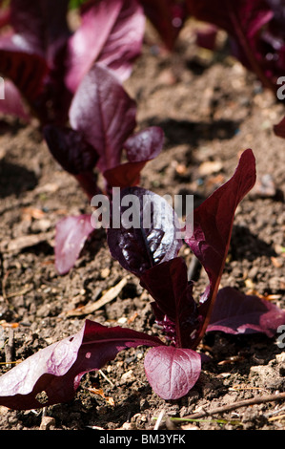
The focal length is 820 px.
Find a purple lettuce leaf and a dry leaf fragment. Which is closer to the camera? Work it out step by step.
Purple lettuce leaf: at (219, 229), depth ≈ 39.5 cm
Dry leaf fragment: at (100, 300), depth ≈ 46.1 cm
Depths: 39.5 < 46.1
Answer: purple lettuce leaf
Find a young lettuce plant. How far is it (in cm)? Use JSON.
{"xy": [97, 152], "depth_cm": 48.9}
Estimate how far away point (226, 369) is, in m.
0.41
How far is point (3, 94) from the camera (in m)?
0.60
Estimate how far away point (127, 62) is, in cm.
56.2
